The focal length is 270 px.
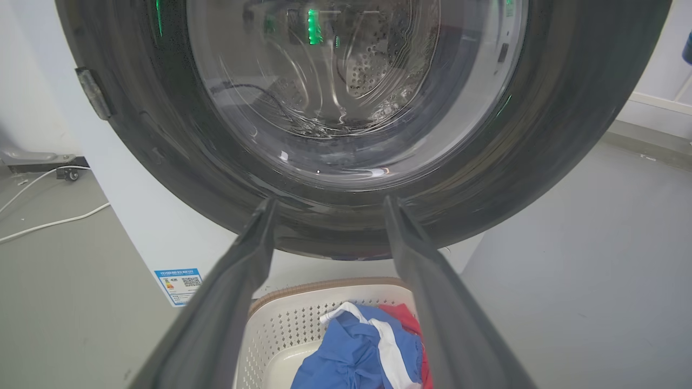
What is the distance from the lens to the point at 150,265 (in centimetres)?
41.7

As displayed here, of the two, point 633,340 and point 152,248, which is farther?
point 633,340

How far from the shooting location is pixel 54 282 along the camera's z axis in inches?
21.83

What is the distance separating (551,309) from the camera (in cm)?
56.5

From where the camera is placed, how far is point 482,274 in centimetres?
63.4

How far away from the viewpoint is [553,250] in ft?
2.307

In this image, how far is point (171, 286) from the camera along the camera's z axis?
1.499 feet

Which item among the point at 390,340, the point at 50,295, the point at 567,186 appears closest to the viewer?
the point at 390,340

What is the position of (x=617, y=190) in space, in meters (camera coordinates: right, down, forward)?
(1.017, 0.008, 0.936)

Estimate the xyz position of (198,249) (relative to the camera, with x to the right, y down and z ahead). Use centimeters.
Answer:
(-22.8, 9.7, 41.1)

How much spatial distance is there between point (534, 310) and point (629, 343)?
192 millimetres

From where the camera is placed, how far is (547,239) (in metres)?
0.735

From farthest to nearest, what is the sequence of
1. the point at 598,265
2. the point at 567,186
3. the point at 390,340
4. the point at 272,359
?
the point at 567,186 → the point at 598,265 → the point at 272,359 → the point at 390,340

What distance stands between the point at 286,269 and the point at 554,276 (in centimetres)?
64.8

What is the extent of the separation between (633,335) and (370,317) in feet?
1.951

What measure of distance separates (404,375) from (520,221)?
2.210ft

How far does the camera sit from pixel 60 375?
0.416 m

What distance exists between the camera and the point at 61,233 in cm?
66.8

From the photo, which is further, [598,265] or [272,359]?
[598,265]

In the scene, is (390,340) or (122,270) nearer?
(390,340)

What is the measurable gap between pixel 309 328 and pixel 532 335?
44.9 cm

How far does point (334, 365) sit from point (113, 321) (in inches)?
17.77

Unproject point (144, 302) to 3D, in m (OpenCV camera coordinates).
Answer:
(-0.412, 0.236, 0.532)
